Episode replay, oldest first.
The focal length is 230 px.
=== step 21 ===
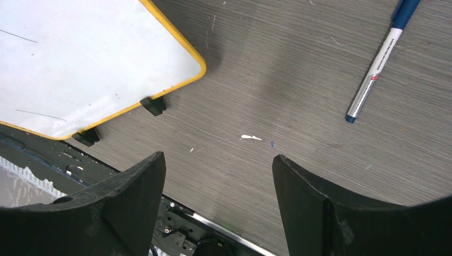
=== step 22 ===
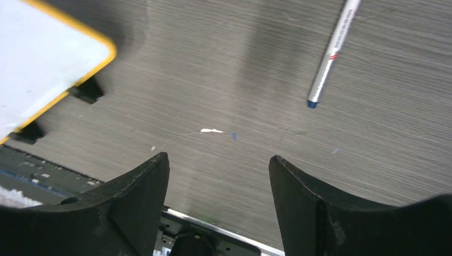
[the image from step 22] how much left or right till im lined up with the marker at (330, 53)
right 4.0 inches
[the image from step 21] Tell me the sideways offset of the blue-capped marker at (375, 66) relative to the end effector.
right 6.3 inches
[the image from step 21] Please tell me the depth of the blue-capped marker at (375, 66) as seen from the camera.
9.2 inches
